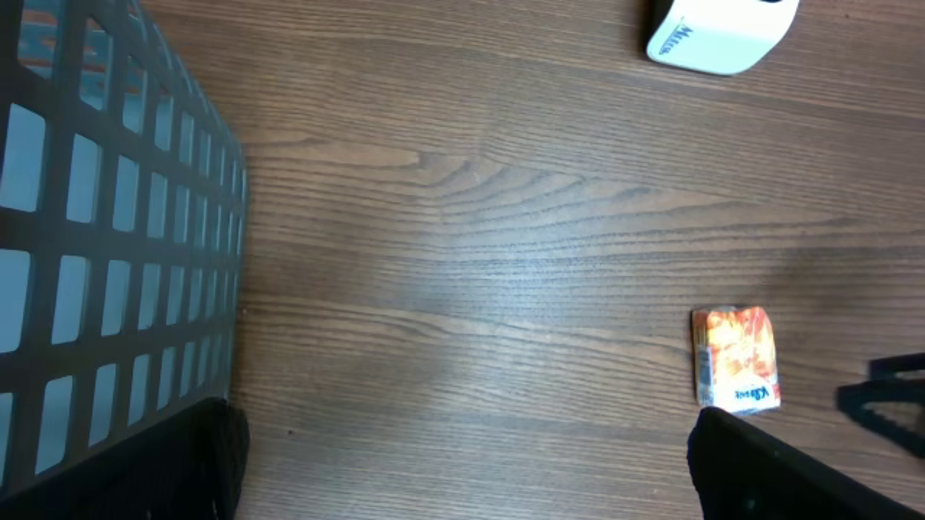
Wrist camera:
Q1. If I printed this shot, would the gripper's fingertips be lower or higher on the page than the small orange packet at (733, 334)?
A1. Lower

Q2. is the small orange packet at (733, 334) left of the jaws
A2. No

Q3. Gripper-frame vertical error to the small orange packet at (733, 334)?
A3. Down by 131 millimeters

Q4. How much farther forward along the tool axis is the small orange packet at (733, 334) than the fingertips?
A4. Roughly 220 millimeters

